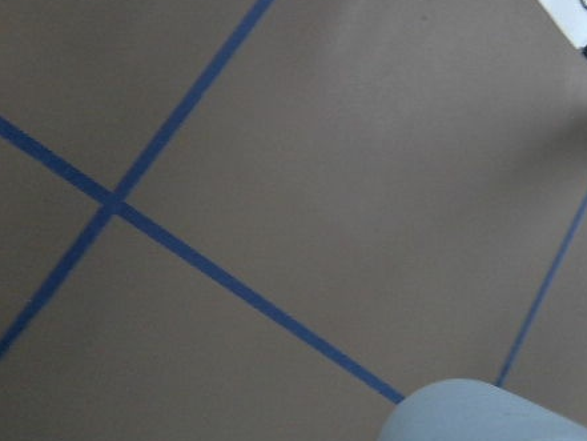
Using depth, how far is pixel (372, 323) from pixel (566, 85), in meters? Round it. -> It comes to 0.33 m.
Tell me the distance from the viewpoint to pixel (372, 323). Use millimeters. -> 520 mm or so.
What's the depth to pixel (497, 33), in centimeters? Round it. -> About 58 cm from the camera.
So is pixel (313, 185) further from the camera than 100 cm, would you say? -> no
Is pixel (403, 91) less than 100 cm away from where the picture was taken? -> yes
